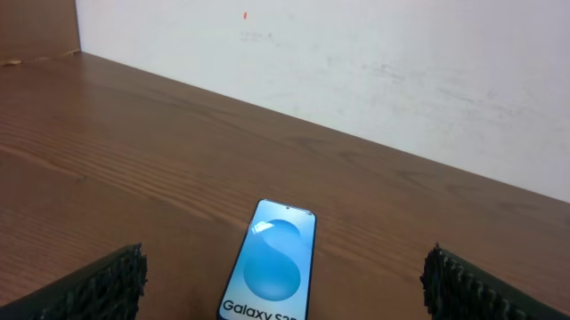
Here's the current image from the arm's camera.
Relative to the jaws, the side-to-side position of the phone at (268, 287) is 0.6 in to the left.
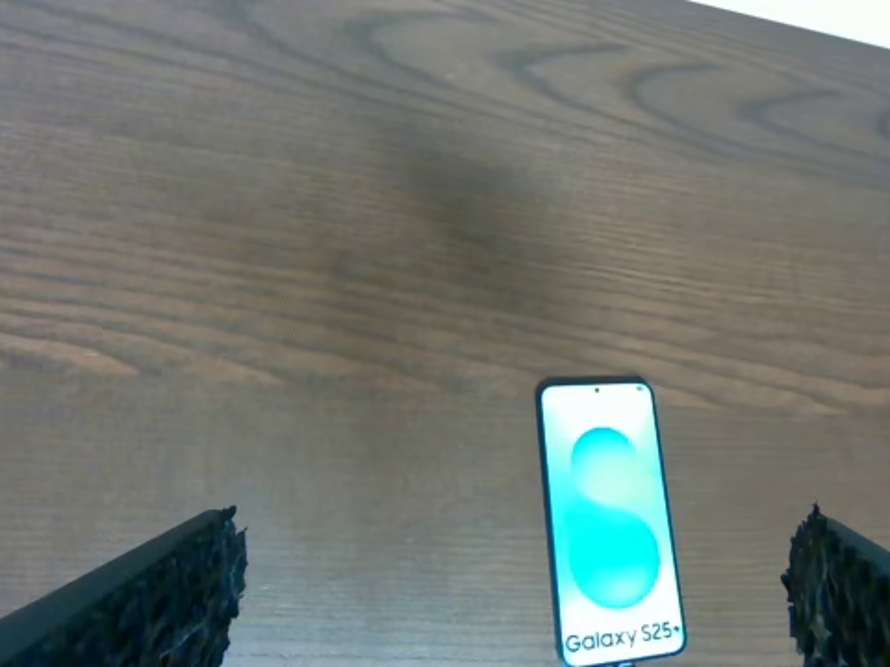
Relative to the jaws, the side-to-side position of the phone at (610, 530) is 2.0 in to the right.
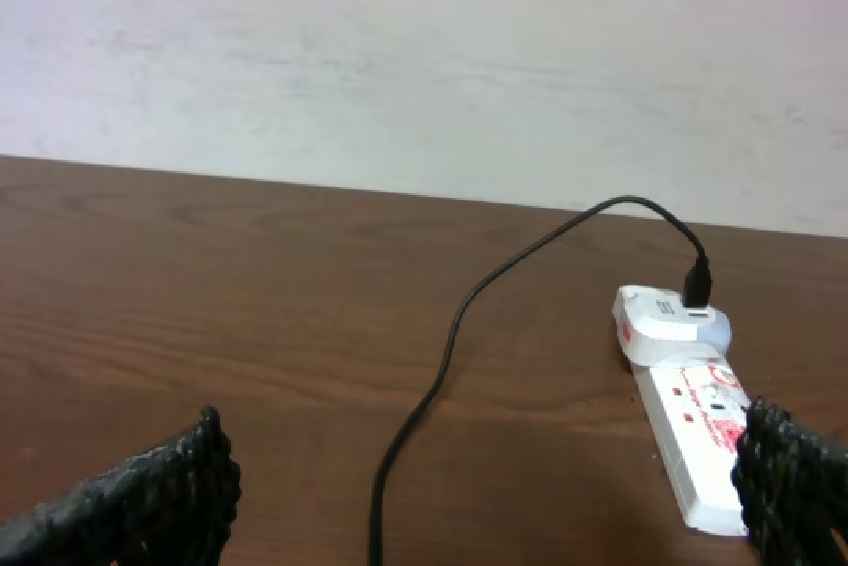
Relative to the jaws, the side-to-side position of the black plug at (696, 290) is 5.7 in to the right.
